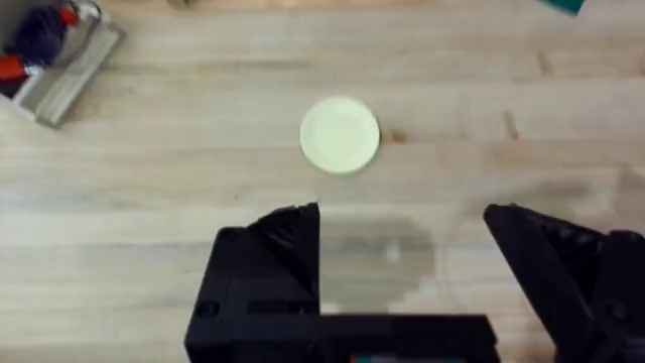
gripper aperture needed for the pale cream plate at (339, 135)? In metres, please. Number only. 0.118
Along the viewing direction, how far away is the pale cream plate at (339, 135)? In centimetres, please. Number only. 54.1
